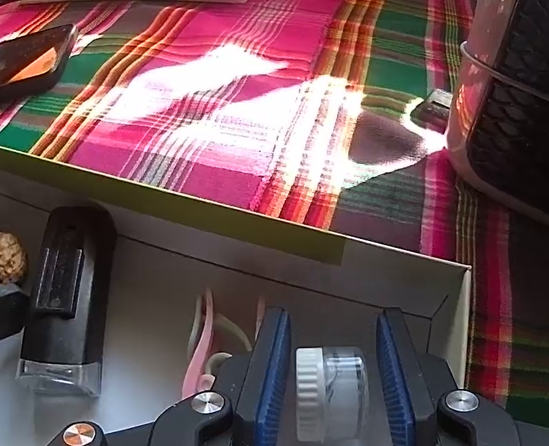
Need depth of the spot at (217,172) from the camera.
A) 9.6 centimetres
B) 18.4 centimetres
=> B)
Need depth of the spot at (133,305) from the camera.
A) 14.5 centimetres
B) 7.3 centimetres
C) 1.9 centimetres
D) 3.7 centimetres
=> A)
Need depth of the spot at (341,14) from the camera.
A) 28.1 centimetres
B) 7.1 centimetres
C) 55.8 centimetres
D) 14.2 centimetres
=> A)
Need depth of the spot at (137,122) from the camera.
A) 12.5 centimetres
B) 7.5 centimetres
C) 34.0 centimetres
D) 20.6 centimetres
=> D)
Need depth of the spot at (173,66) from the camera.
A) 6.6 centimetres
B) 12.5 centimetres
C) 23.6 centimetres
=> C)
